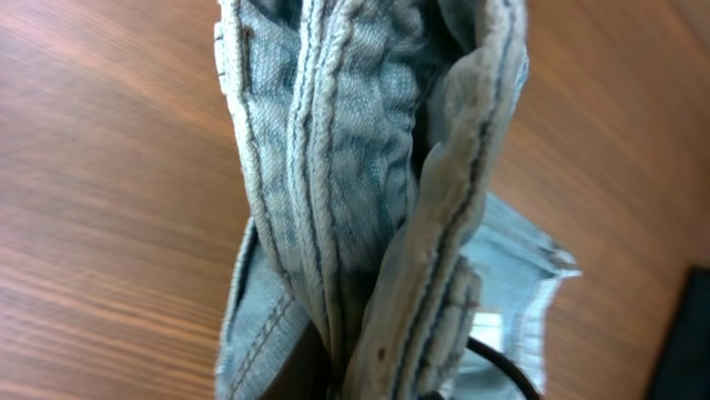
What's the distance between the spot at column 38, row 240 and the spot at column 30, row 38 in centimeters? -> 12.3 cm
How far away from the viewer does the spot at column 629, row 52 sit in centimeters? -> 40.9 cm
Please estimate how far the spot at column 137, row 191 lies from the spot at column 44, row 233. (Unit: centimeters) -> 5.9 cm
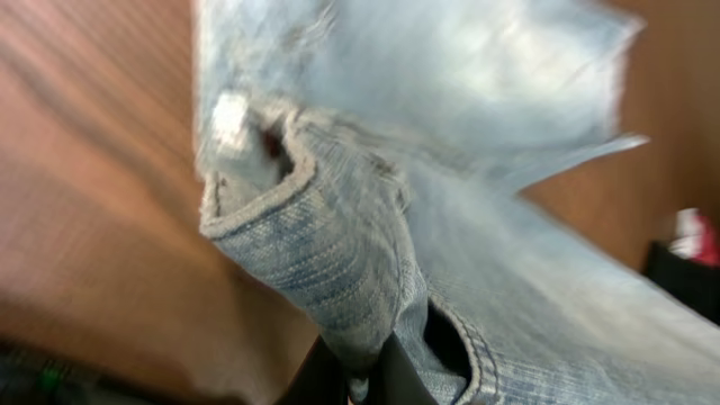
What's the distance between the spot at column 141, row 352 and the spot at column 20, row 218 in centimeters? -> 10.3 cm
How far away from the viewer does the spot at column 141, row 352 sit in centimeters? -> 23.0 cm
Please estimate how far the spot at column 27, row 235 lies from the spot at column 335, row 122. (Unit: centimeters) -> 19.7 cm
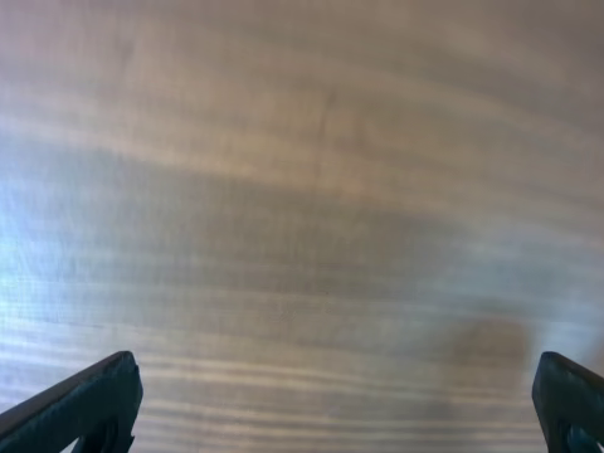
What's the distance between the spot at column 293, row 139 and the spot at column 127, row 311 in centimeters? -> 18.1 cm
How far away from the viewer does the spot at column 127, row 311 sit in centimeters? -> 27.5 cm
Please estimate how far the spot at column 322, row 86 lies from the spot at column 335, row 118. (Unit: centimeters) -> 3.4 cm
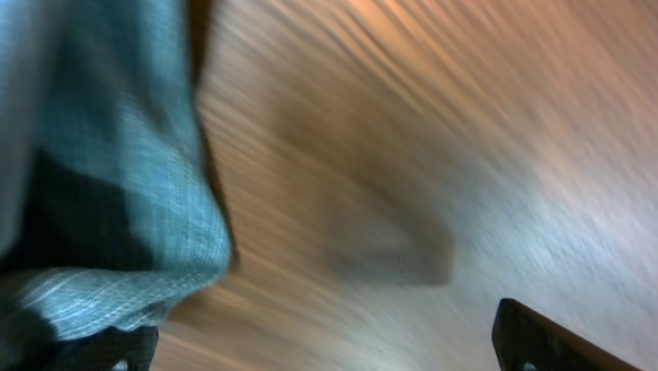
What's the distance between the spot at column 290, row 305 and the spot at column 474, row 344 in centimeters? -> 6.2 cm
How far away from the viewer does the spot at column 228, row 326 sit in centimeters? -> 10.6 cm
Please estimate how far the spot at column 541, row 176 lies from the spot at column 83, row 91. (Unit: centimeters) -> 11.5 cm
